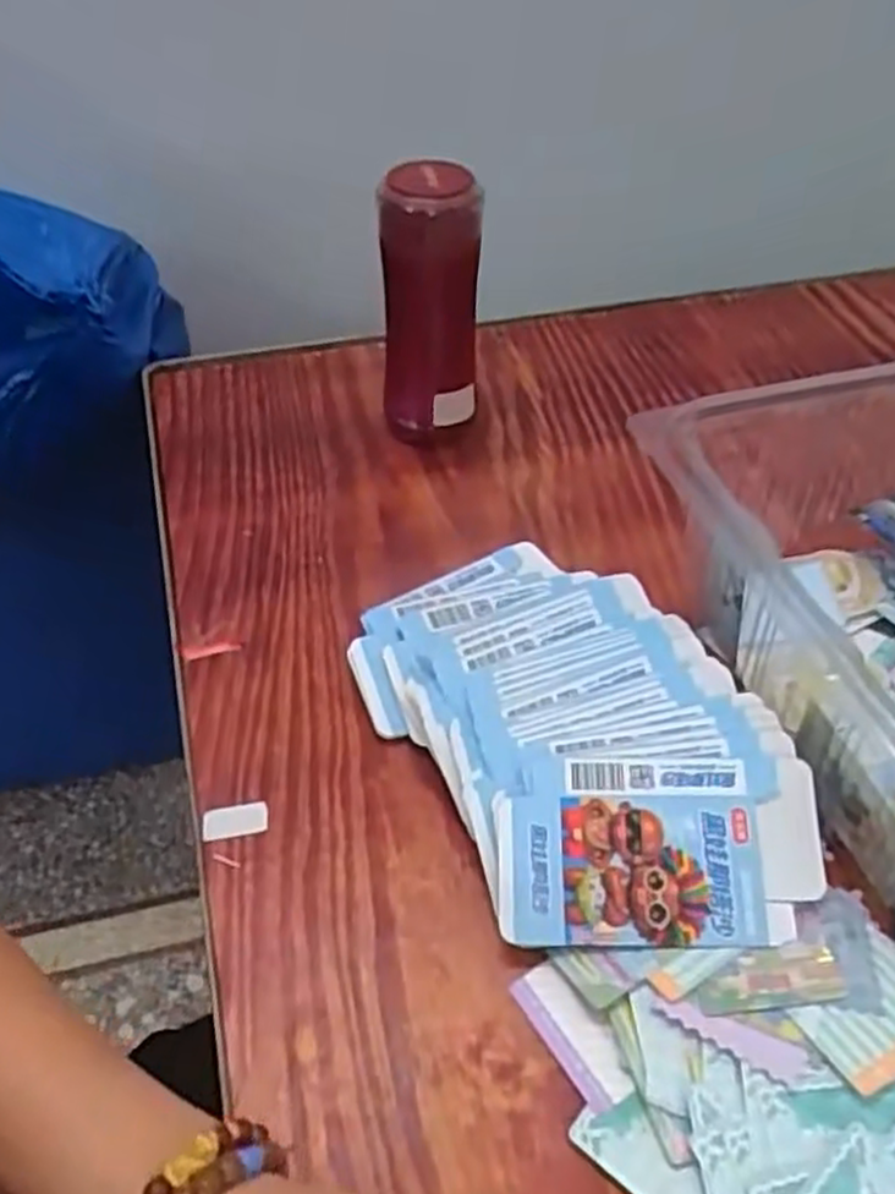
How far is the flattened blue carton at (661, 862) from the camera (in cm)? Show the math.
Opposite edges: (495, 898), (822, 854)
Actual span ≈ 15.3 cm
Span in pixels = √((822 − 495)² + (898 − 854)²) = 330 px
Focal length ≈ 900 px
Depth = focal length × actual span ÷ span in pixels = 900 × 15.3 ÷ 330 = 41.7 cm
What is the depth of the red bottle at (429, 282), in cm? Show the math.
Opposite edges: (429, 160), (429, 434)
Actual span ≈ 19.1 cm
Span in pixels = 434 − 160 = 274 px
Depth = focal length × actual span ÷ span in pixels = 900 × 19.1 ÷ 274 = 62.7 cm
